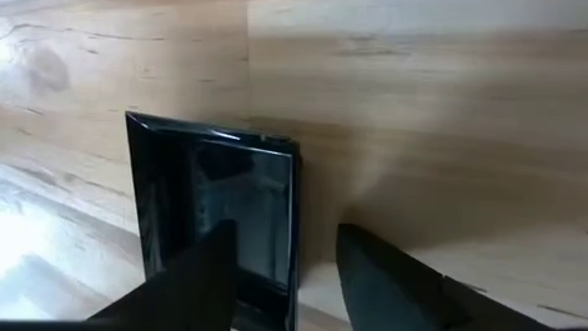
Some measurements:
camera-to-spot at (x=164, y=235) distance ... 12.8 cm
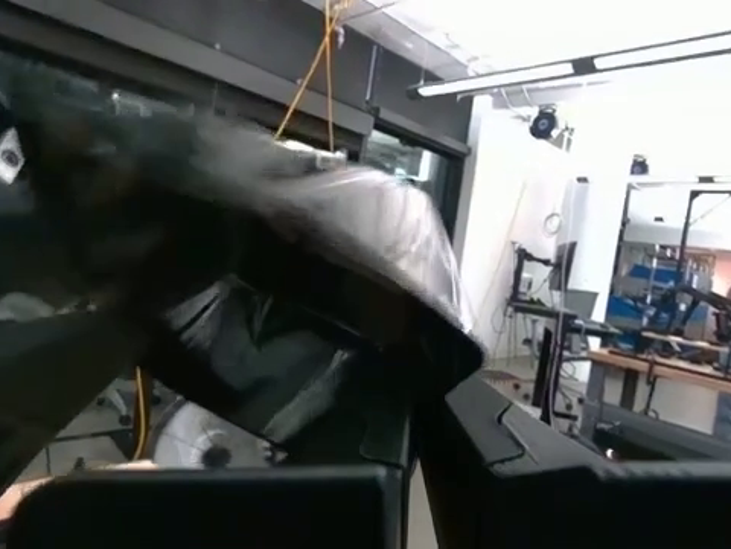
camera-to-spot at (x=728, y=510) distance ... 3.5 cm
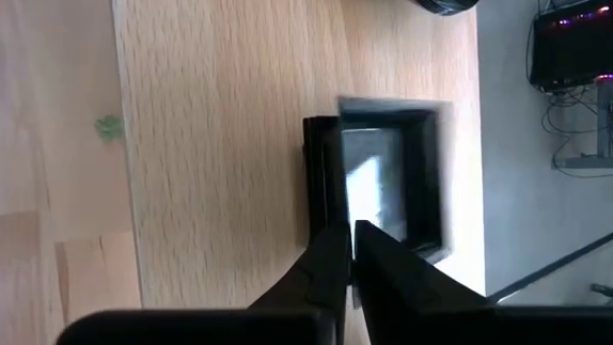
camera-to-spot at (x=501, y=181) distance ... 201.2 cm
